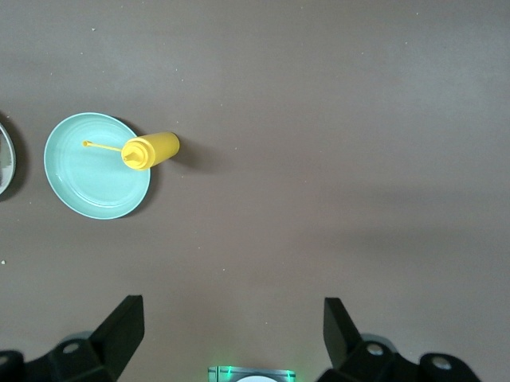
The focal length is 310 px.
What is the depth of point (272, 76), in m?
0.527
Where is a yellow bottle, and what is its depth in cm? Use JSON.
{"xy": [150, 150], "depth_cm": 43.0}
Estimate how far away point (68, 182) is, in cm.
58.3
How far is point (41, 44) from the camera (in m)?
0.534
